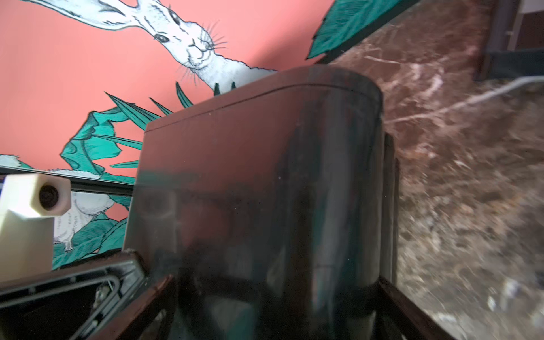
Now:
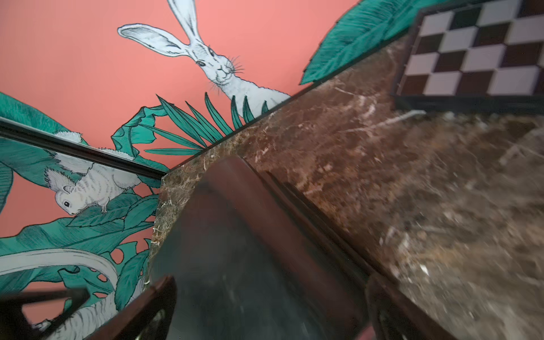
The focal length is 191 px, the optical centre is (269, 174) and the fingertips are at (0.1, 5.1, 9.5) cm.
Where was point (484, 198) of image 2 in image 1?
out of view
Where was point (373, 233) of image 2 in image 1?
[471, 287]
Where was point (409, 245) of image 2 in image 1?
out of view
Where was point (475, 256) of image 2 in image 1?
out of view
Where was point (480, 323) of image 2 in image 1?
out of view
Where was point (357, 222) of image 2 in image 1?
[438, 267]
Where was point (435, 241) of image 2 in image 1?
out of view
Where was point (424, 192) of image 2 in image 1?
out of view
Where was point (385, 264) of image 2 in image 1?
out of view
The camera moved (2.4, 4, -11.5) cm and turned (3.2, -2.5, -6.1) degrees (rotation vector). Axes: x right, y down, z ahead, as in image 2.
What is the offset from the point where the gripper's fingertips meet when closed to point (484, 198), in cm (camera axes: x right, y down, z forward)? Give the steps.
Match in image 1: out of view, so can't triangulate
Estimated depth: about 20.8 cm
Right of the camera: about 23.5 cm
Down from the camera: about 2.4 cm
Offset = (right, down, depth) - fingertips = (23.5, 2.4, 20.8) - (0.1, 5.1, 9.5) = (23.4, -2.7, 11.3) cm
If I closed now, would that point be between the fingertips? no
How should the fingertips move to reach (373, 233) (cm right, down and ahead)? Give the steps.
Match in image 1: (471, 287)
Lens distortion: small
Without the rotation = (471, 287) rotated by (-3.2, 2.5, 6.1) degrees = (483, 332)
Shift in x = 483 - 373 = 110 px
Pixels from centre = 483 - 269 = 214 px
Depth = (focal length * move right - pixels from centre * move ahead) / shift = (191 * 2.4 - 214 * (-11.5)) / 110 = (458.4 - (-2461)) / 110 = 2919.4 / 110 = 26.5 cm
Right of the camera: about 14.4 cm
Down from the camera: about 7.7 cm
Offset = (right, down, depth) - fingertips = (14.4, 7.7, 26.5) - (0.1, 5.1, 9.5) = (14.3, 2.6, 17.0) cm
If I closed now, would that point be between the fingertips? no
